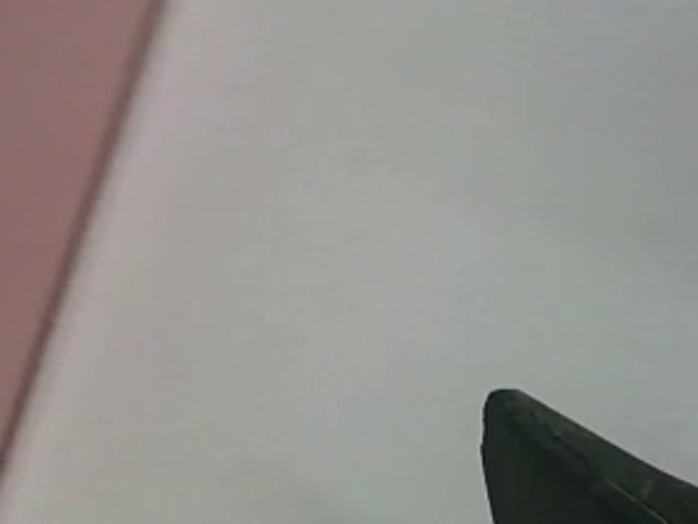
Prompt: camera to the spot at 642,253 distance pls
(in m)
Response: That's 0.317 meters.

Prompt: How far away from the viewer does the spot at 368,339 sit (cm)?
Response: 36.4 centimeters from the camera.

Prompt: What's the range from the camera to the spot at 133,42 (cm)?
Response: Its depth is about 45.6 centimeters.

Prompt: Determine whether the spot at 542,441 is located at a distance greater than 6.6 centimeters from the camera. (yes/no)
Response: yes

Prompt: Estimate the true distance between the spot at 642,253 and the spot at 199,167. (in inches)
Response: Somewhere around 7.9 inches.

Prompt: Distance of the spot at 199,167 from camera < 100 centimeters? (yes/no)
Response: yes

